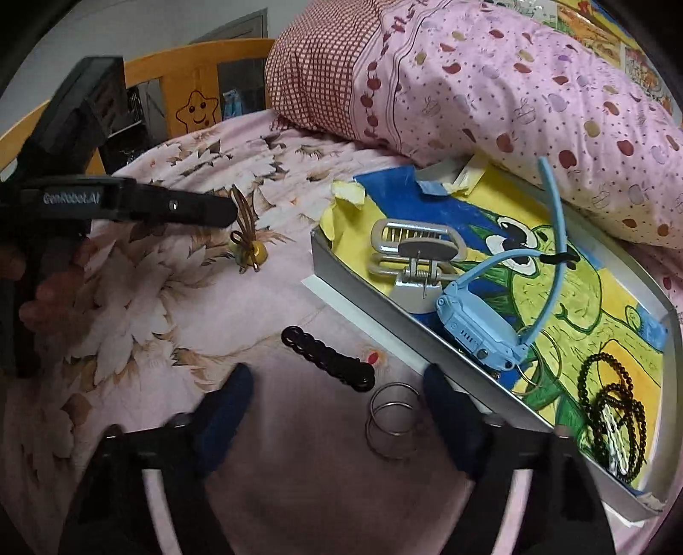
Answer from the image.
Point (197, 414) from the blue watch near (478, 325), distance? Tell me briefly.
The estimated distance from the blue watch near (478, 325) to point (197, 414) is 4.9 inches.
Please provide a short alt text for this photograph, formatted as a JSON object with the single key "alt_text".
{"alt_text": "Small accessories on a floral bedspread and in a shallow box lined with a colourful cartoon picture"}
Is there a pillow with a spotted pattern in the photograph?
Yes, there is.
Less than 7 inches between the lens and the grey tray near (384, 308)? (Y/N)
Y
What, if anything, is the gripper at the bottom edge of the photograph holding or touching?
Nothing; its jaws are open.
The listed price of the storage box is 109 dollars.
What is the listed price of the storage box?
109 dollars
